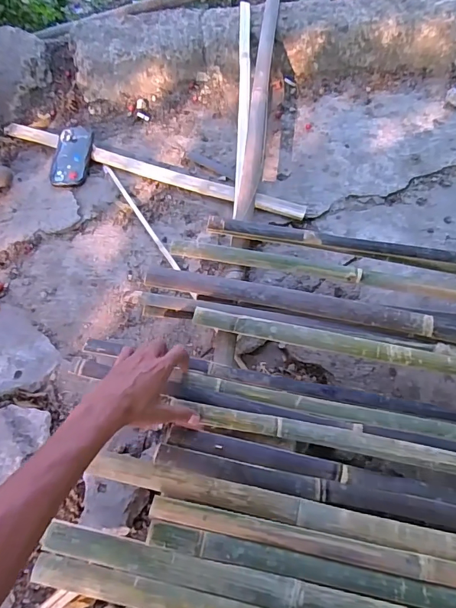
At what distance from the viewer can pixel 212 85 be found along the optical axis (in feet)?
3.671

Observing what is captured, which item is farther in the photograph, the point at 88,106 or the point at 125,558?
the point at 88,106

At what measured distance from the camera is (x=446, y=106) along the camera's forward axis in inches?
40.94

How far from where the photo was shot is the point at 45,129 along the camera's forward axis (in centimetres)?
108.7

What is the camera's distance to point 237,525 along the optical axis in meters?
0.529

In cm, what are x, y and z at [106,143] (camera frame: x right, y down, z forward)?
(-29.8, -39.2, 103.6)

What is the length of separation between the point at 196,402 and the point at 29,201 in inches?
25.18

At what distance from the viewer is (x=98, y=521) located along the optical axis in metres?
0.577

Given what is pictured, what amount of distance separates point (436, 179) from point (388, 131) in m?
0.177

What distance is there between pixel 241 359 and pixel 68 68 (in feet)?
3.289

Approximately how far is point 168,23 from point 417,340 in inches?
41.23

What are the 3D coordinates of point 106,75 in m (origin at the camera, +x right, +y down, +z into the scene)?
(-0.316, -0.595, 1.105)

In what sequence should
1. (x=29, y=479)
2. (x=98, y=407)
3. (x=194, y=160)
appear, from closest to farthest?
(x=29, y=479) → (x=98, y=407) → (x=194, y=160)

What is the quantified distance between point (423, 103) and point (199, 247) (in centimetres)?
74.4

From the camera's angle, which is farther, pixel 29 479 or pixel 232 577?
pixel 232 577

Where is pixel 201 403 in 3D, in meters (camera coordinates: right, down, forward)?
(-0.037, 0.142, 0.604)

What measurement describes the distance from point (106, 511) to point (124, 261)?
1.527ft

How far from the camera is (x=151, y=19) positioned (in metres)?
1.160

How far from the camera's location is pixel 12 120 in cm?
109.3

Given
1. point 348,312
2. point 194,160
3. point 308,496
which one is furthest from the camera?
point 194,160

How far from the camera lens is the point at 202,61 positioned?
1.113 meters

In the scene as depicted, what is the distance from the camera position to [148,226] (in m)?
0.908

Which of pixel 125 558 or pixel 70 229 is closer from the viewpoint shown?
pixel 125 558
